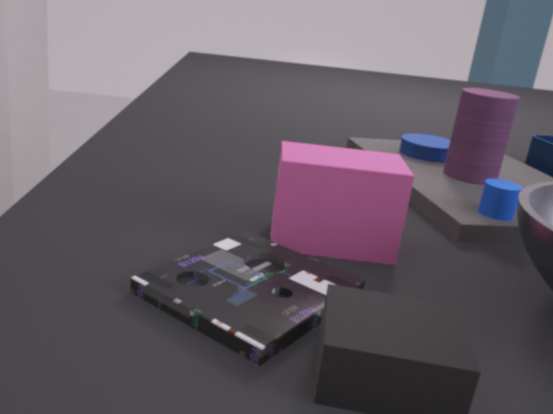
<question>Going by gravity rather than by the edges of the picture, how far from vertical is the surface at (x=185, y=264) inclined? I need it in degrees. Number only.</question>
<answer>90</answer>
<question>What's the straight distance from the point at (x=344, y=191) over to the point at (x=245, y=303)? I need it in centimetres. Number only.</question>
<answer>9.2</answer>
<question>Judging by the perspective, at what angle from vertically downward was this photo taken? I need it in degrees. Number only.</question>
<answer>70</answer>
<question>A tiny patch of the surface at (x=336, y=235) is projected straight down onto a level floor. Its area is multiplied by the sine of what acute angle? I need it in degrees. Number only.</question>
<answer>0</answer>
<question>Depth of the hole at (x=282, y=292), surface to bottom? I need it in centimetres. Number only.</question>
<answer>0.4</answer>
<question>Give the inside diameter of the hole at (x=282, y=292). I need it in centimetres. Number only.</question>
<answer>1.0</answer>
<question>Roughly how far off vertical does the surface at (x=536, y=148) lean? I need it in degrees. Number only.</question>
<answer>0</answer>
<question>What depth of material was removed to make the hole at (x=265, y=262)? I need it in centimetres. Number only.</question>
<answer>0.4</answer>
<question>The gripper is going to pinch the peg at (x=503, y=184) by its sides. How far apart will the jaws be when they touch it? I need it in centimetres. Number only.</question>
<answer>2.2</answer>
